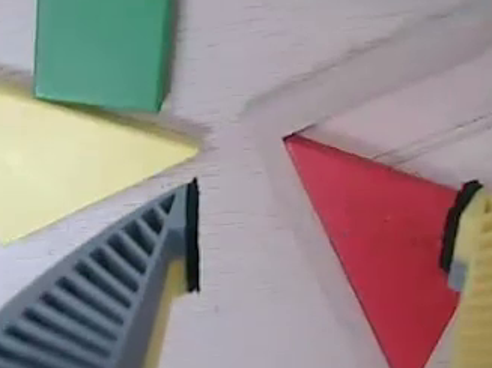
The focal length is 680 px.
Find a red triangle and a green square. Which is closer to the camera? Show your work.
Red triangle: pixel (382, 215), depth ≈ 19.9 cm
Green square: pixel (104, 27), depth ≈ 17.7 cm
Depths: 17.7 < 19.9
Closer to the camera: green square
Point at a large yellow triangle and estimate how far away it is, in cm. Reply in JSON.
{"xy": [30, 159], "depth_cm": 19.8}
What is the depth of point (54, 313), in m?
0.090
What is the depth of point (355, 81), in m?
0.188
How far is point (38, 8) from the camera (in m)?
0.176
